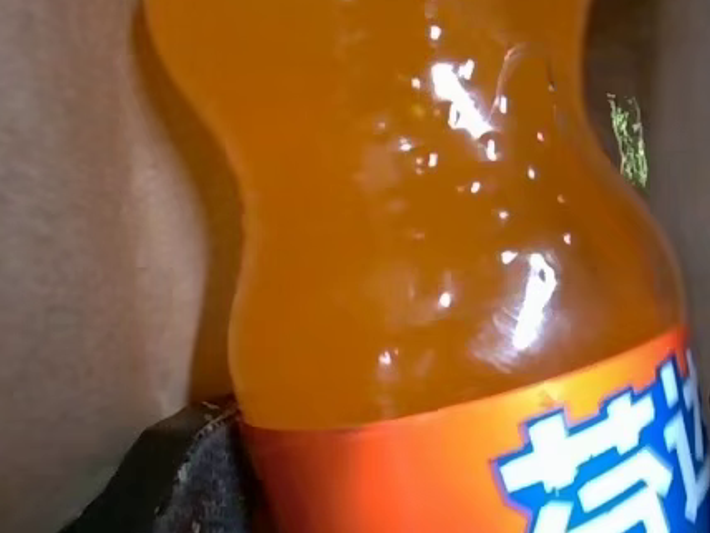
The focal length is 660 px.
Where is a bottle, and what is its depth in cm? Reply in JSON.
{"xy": [465, 376], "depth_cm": 7.0}
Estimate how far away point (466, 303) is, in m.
0.07
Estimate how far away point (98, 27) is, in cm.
7.6
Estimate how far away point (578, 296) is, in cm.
7.4
